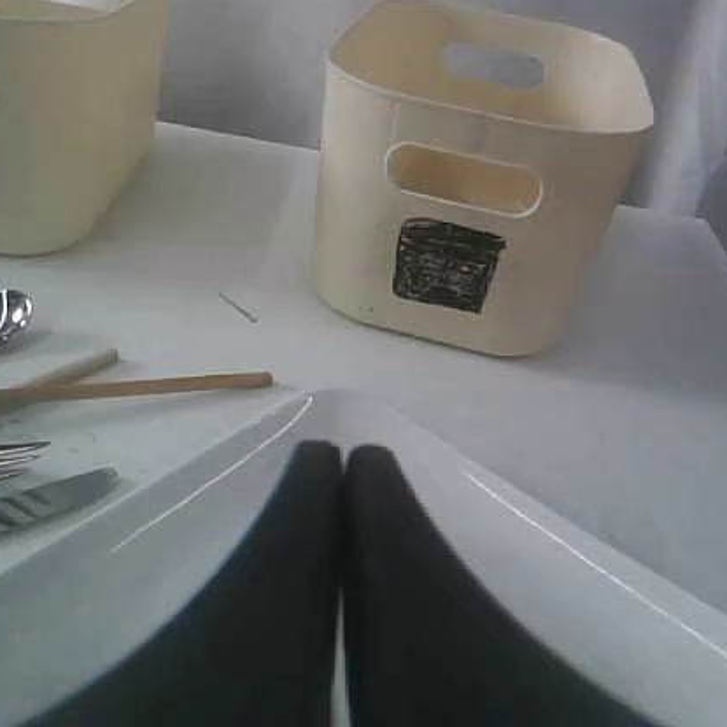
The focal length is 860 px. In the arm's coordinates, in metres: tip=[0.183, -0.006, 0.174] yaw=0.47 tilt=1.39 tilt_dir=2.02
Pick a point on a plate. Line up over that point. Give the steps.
Plate: at (556, 589)
Where the gripper would land: below the image
Offset right in the image ≈ 0.106 m
Offset up in the image ≈ 0.142 m
Image right, in the arm's axes = (cos(yaw), sin(yaw)) = (cos(0.47), sin(0.47)) = (0.892, 0.453)
Image up, in the arm's axes = (-sin(yaw), cos(yaw)) = (-0.453, 0.892)
Move = offset right × image right + offset up × image up = 0.106 × (0.892, 0.453) + 0.142 × (-0.453, 0.892) = (0.030, 0.175) m
Target = tip + move = (0.183, -0.006) + (0.030, 0.175) = (0.213, 0.169) m
Distance to move = √(0.030² + 0.175²) = 0.178 m
Lined up before moving (within 0.02 m)? 0.178 ≥ 0.02, so no
